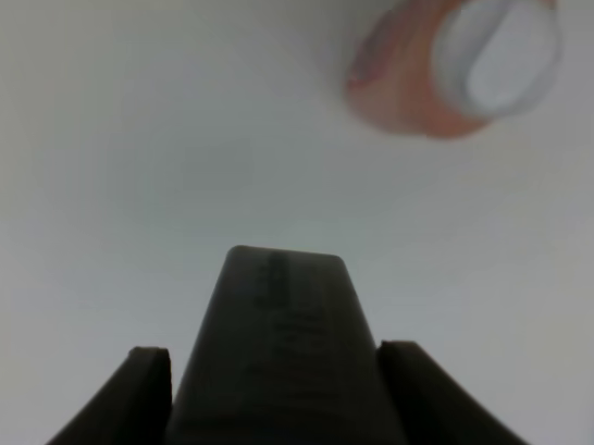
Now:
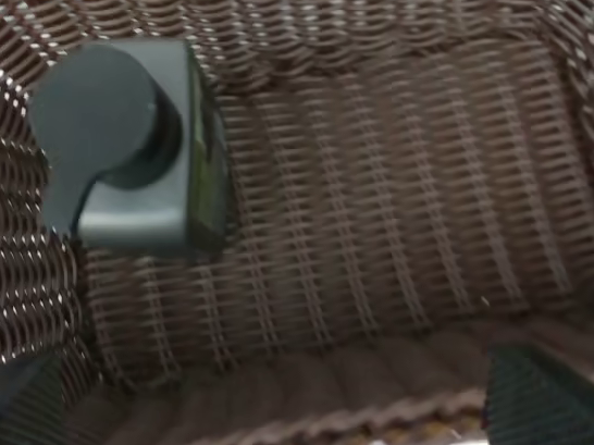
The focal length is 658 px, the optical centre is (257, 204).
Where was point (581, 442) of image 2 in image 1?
on the gripper
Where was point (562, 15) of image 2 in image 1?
out of view
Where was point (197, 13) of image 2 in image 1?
out of view
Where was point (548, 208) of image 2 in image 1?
out of view
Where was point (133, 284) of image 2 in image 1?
out of view
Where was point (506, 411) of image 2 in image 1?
on the gripper
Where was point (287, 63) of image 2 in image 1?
out of view
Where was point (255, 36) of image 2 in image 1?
out of view
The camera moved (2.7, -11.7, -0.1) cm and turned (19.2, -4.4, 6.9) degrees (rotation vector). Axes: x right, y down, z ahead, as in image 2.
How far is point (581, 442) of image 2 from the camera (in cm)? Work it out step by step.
Same point in image 1: it moves with the camera, so can't triangulate
Estimated depth ≈ 9.0 cm
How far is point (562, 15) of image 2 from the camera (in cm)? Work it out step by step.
Same point in image 1: out of view, so can't triangulate
Estimated depth ≈ 29.1 cm
